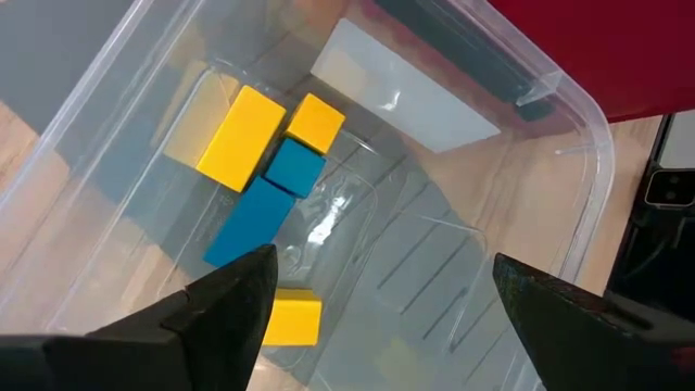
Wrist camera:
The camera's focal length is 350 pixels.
Hey, how would you shift the yellow cube at 317,120 so it ends up where the blue block at 298,163 is? Use the camera's left/right, up/down and forward/back. 0.5 inches to the left, then 1.2 inches down, then 0.0 inches back.
Which lateral side of the fingertips, as seen in the photo, is the yellow bar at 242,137 on? Left.
To move away from the yellow bar, should the gripper go up or down in the image? Down.
